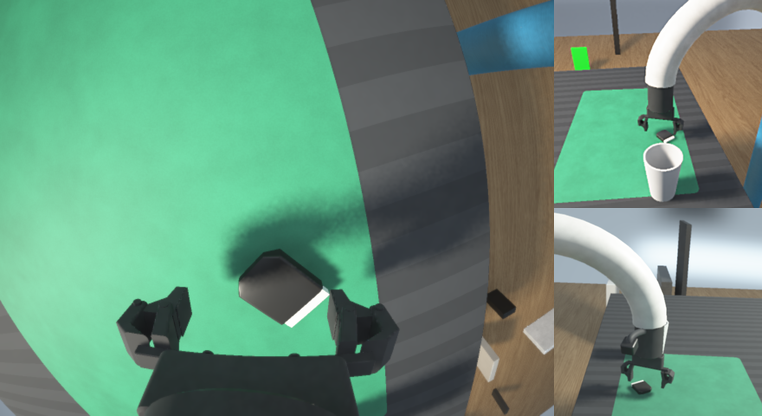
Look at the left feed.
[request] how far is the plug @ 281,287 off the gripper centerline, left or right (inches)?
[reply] right by 0.5 inches
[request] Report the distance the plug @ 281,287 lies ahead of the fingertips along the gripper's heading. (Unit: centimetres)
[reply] 1.0 centimetres
